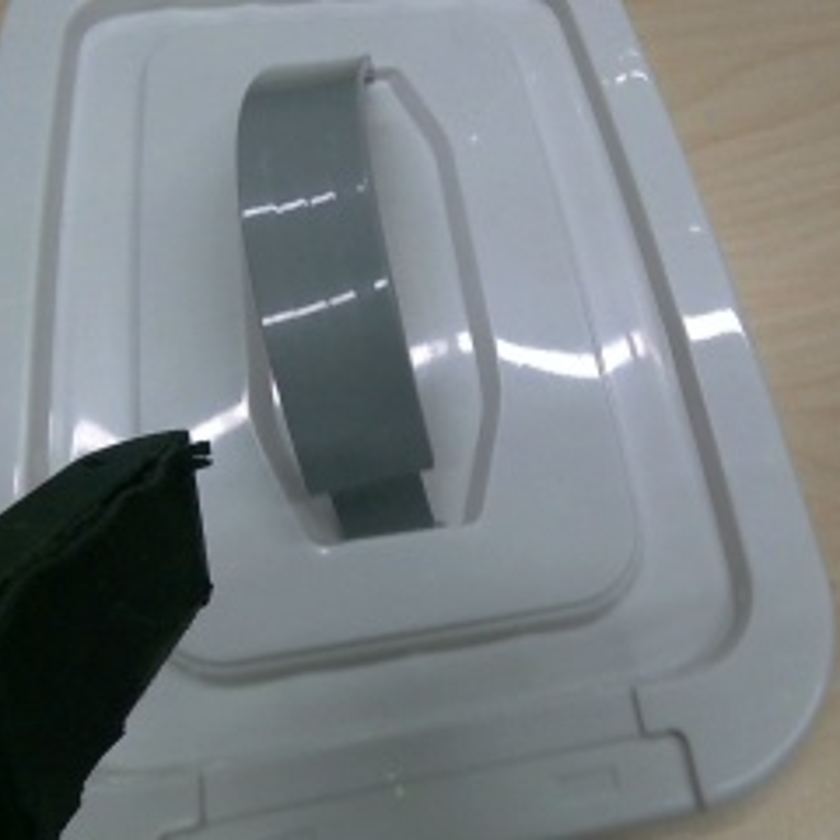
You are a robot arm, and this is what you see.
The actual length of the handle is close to 9 centimetres.
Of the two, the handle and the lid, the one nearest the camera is the handle.
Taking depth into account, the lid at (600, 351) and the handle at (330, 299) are 7 centimetres apart.
